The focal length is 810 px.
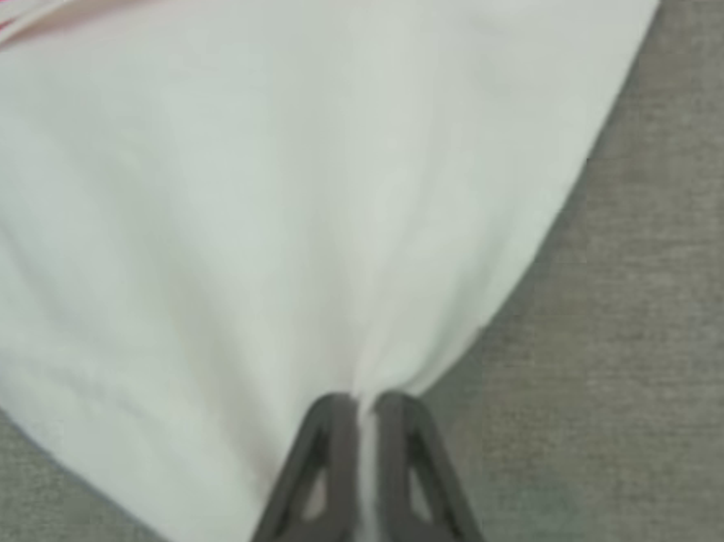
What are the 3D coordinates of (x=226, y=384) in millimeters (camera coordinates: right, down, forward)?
(-23, 19, 134)

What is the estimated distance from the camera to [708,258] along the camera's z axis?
0.504 feet

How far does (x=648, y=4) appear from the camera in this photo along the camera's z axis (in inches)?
5.95

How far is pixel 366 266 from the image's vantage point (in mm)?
137

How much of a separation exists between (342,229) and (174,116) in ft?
0.139

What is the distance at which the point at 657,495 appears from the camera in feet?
0.485

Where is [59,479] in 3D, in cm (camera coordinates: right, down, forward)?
(-6.8, 4.7, 17.7)

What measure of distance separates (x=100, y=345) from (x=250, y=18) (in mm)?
69

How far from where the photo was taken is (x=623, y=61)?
149 mm

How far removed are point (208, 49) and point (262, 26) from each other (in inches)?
0.45

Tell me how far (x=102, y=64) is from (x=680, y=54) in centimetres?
11.4

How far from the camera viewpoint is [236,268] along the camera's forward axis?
0.142m

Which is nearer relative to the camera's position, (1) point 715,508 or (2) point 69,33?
(1) point 715,508

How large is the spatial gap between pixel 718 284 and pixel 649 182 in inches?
0.94

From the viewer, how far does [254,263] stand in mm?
142

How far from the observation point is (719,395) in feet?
0.487

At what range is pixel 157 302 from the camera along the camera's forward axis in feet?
0.472

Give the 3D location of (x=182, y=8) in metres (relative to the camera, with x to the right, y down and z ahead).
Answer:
(-0.036, -0.052, 0.166)
